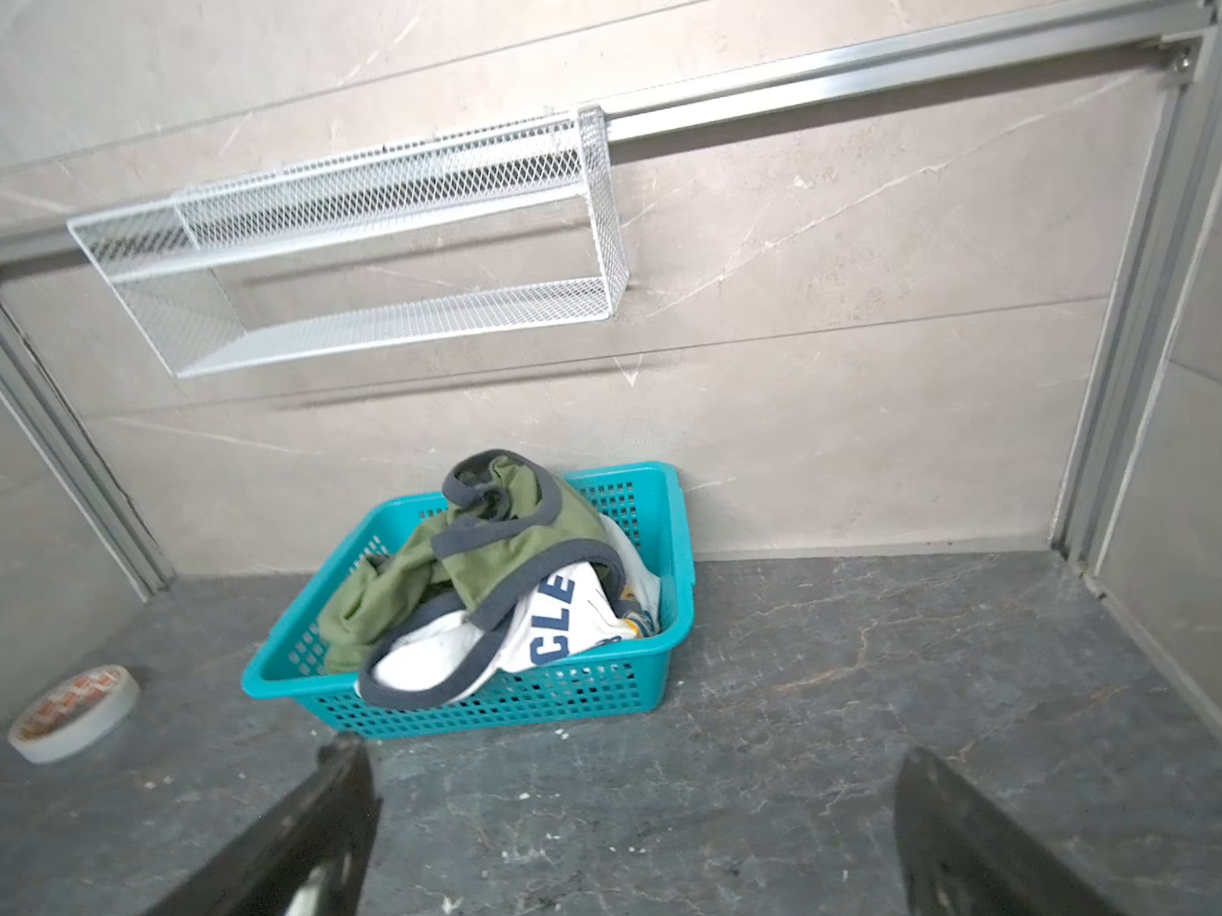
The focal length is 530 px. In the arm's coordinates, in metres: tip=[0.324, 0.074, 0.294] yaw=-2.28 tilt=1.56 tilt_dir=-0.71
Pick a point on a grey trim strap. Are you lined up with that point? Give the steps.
Grey trim strap: at (469, 532)
Spot straight below the gripper: below the picture
Gap right in the picture ~ -0.139 m
Gap up in the picture ~ 0.260 m
Picture right, in the arm's axes = (cos(yaw), sin(yaw)) = (cos(-2.28), sin(-2.28)) = (-0.651, -0.759)
Picture up, in the arm's axes = (-sin(yaw), cos(yaw)) = (0.759, -0.651)
Move = gap right * picture right + gap up * picture up = -0.139 * (-0.651, -0.759) + 0.260 * (0.759, -0.651) = (0.288, -0.064) m
Goal = tip + move = (0.324, 0.074) + (0.288, -0.064) = (0.612, 0.010) m
Distance to move = sqrt(0.288**2 + (-0.064)**2) = 0.295 m
Lined up (within 0.02 m)? 0.295 >= 0.02, so no
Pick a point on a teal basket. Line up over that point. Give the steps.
Teal basket: at (604, 681)
Spot straight below the gripper: below the picture
Gap right in the picture ~ -0.058 m
Gap up in the picture ~ 0.229 m
Picture right, in the arm's axes = (cos(yaw), sin(yaw)) = (cos(-2.28), sin(-2.28)) = (-0.651, -0.759)
Picture up, in the arm's axes = (-sin(yaw), cos(yaw)) = (0.759, -0.651)
Move = gap right * picture right + gap up * picture up = -0.058 * (-0.651, -0.759) + 0.229 * (0.759, -0.651) = (0.212, -0.105) m
Goal = tip + move = (0.324, 0.074) + (0.212, -0.105) = (0.536, -0.031) m
Distance to move = sqrt(0.212**2 + (-0.105)**2) = 0.237 m
Lined up before the move (within 0.02 m)? 0.237 >= 0.02, so no
